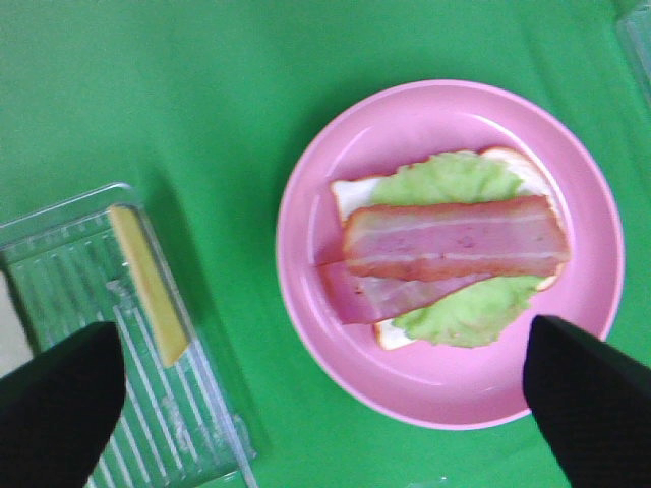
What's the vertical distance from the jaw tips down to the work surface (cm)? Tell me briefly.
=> The tips are 20.6 cm up.
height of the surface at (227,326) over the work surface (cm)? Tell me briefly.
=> Its height is 0.0 cm.
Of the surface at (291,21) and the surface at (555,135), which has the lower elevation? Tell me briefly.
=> The surface at (291,21) is lower.
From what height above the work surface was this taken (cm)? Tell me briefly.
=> It's 32.6 cm up.
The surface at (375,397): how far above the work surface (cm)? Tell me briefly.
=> Its height is 3.1 cm.
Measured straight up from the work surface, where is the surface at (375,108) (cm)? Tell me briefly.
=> It's 2.6 cm up.
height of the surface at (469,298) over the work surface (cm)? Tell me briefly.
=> It's 2.9 cm up.
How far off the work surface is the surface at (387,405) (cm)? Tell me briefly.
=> Its height is 3.2 cm.
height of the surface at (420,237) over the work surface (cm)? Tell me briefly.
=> It's 3.4 cm up.
